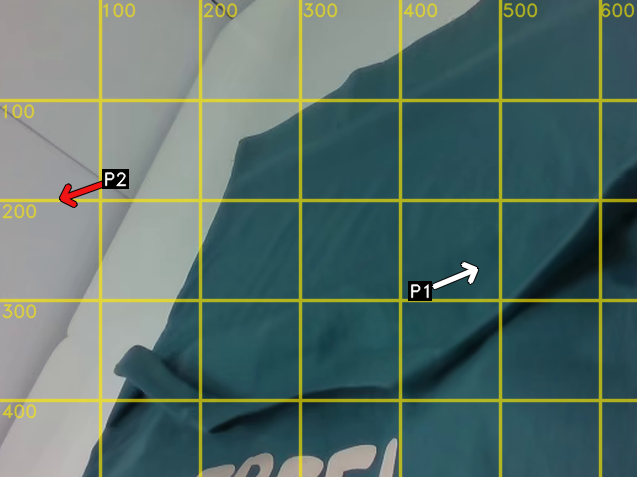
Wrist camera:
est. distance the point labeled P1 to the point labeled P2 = 28.4 inches
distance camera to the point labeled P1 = 15.8 inches
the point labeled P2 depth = 38.6 inches
